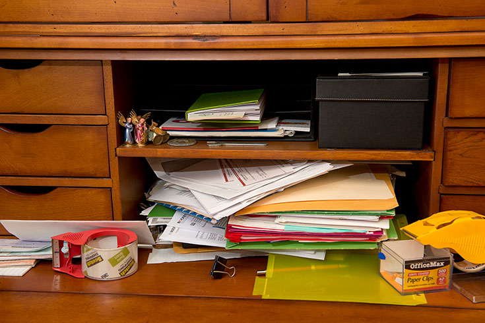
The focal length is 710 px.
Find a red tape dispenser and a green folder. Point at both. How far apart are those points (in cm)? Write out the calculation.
Red tape dispenser: pixel (96, 254), depth ≈ 126.1 cm
Green folder: pixel (330, 279), depth ≈ 126.7 cm
Offset in the image plane ≈ 42.1 cm
Depth offset = 126.7 − 126.1 = 0.6 cm
Straight-line distance = √(offset in the image plane² + depth offset²) = √(42.1² + 0.6²) = 42.1 cm
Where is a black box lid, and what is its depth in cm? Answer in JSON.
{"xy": [372, 88], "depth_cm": 124.3}
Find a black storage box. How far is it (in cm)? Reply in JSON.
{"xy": [371, 111], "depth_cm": 125.2}
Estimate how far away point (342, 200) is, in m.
1.29
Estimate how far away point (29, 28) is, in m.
1.26
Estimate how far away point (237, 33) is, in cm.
122.5
